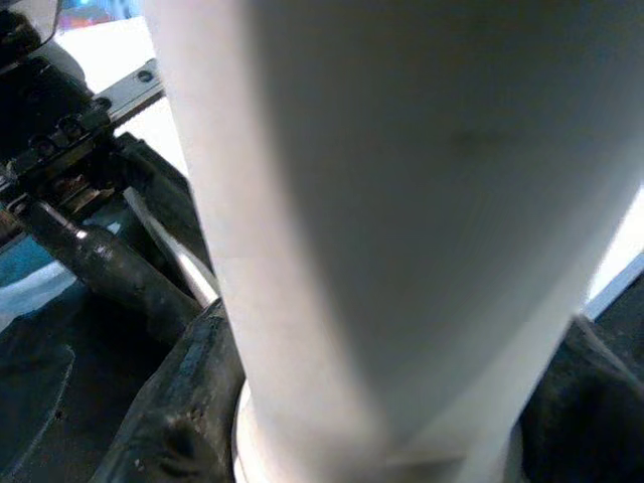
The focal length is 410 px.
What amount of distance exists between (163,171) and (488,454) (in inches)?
4.22

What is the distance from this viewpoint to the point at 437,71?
40 millimetres

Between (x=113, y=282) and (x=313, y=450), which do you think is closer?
(x=313, y=450)

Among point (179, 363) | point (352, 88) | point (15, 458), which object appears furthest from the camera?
point (15, 458)

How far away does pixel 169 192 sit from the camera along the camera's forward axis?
123 millimetres

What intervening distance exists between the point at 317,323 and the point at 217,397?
20mm

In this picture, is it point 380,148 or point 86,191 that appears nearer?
point 380,148

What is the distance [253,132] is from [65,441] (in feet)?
0.35

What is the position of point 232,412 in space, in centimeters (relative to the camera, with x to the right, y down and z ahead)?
(-1.4, 2.7, 6.3)

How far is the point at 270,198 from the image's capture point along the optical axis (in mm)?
49

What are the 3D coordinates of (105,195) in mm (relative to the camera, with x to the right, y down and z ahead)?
(-70, -13, 129)

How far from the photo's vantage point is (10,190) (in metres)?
0.11

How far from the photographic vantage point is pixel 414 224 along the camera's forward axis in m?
0.05

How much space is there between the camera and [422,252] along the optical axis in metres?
0.05

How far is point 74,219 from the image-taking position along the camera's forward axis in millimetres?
119

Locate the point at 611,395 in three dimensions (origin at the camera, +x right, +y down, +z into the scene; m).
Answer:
(0.040, 0.022, 0.055)

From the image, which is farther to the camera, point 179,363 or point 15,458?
point 15,458

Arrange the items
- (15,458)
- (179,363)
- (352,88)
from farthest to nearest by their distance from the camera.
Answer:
(15,458)
(179,363)
(352,88)

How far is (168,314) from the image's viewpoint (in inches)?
4.55

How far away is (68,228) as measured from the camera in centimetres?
11.6

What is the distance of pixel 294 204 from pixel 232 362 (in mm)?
32

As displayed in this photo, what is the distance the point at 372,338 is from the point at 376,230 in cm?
1.6

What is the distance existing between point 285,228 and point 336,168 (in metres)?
0.01
